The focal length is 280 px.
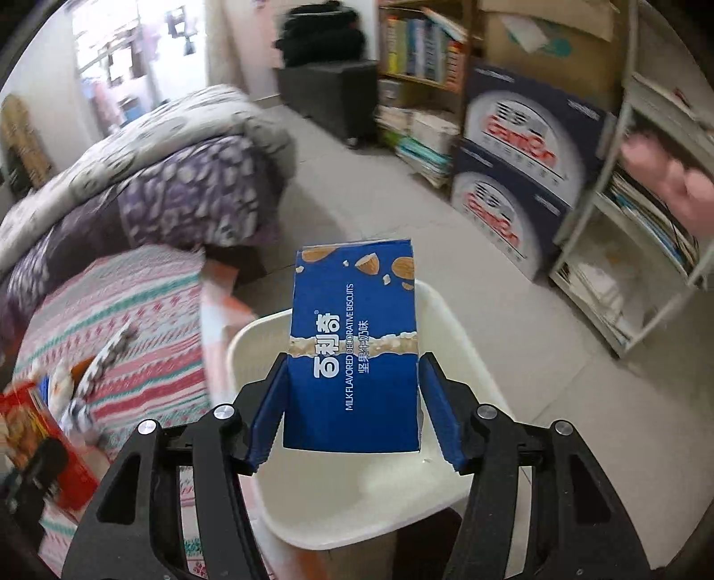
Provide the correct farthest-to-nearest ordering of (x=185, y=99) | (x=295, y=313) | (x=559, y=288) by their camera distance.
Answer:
(x=185, y=99)
(x=559, y=288)
(x=295, y=313)

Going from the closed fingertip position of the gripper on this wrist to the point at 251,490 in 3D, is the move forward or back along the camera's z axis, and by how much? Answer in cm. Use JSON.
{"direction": "forward", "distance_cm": 3.7}

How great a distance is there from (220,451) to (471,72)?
801mm

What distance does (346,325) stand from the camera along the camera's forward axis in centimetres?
11.2

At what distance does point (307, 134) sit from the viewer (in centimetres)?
131.5

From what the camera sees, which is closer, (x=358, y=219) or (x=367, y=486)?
(x=367, y=486)

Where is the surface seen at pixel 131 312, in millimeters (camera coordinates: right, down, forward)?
(-304, 28, 279)

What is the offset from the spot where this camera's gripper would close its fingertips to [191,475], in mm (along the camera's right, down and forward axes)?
(-147, 126, 39)

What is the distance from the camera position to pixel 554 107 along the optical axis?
1.150 ft

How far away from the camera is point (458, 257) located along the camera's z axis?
682 millimetres

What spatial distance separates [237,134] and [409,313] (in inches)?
20.79

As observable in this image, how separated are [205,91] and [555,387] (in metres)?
1.787

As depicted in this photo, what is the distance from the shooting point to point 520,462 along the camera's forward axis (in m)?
0.057

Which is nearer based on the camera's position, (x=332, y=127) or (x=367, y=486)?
(x=367, y=486)

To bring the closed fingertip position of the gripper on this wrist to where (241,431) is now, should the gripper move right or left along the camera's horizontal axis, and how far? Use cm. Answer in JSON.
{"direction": "left", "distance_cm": 3.5}

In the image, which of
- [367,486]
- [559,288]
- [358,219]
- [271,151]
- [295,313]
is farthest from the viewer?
[358,219]

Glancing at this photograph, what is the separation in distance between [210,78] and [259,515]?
2540 mm

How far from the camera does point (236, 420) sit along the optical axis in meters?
0.069

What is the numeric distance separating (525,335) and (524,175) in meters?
0.367

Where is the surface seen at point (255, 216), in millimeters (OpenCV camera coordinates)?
(-186, -138, 468)

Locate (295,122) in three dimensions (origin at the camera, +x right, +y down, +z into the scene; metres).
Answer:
(-0.393, -1.077, 1.489)

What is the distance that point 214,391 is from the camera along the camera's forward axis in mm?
219

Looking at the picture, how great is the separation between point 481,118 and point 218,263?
0.706 metres

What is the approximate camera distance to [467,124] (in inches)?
23.60

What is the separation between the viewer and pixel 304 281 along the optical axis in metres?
0.120

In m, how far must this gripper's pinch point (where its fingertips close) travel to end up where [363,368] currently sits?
0.024

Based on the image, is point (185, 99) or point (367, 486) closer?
point (367, 486)
